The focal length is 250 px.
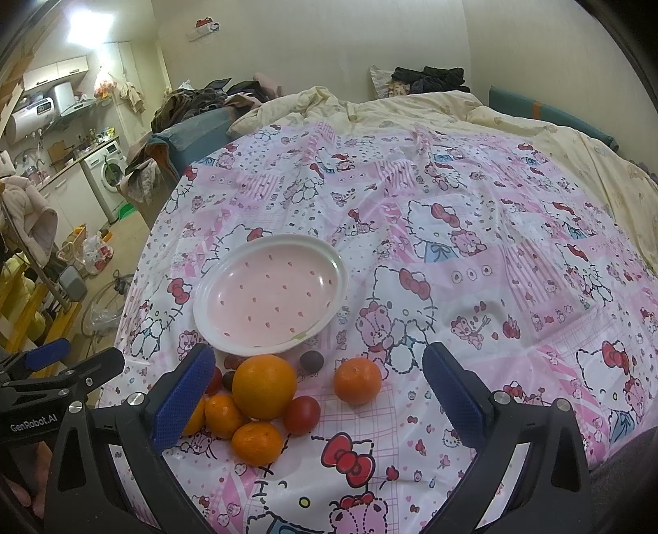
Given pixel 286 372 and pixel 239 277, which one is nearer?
pixel 286 372

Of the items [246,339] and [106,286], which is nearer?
[246,339]

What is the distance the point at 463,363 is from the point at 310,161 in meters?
0.483

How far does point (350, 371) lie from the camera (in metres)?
0.203

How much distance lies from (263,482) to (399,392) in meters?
0.145

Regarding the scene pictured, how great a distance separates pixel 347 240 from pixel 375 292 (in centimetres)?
12.2

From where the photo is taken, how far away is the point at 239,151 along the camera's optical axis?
585mm

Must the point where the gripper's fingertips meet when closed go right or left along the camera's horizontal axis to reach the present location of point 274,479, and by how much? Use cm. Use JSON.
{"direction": "left", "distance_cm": 3.7}

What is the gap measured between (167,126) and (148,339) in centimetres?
89.7

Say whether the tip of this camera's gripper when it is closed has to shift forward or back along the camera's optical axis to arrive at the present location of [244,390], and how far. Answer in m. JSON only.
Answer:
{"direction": "forward", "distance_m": 0.065}

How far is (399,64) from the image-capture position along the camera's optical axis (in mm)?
1137

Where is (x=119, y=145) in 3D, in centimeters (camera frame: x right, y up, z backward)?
(-224.9, 144.8, -191.5)

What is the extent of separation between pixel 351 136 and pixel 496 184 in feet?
1.629

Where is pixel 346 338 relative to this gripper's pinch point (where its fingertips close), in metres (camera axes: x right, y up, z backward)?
(0.027, -0.029, -0.125)

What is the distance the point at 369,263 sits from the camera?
33.3cm

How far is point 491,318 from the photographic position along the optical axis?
0.790ft

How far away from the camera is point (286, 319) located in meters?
0.295

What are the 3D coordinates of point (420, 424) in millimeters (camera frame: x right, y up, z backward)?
(82, -123, -168)

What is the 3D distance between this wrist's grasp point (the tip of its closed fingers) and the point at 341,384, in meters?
0.093

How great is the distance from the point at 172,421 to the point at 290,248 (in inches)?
12.35

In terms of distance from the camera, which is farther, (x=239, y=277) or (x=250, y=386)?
(x=239, y=277)

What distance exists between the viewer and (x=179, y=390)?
0.247ft

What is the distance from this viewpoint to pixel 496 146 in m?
0.573

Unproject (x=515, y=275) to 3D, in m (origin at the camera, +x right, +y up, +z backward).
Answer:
(0.261, -0.002, -0.264)

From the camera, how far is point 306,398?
0.207 m

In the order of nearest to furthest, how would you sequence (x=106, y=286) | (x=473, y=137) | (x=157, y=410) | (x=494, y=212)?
(x=157, y=410) → (x=494, y=212) → (x=473, y=137) → (x=106, y=286)

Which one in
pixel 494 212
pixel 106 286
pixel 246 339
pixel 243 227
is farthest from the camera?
pixel 106 286
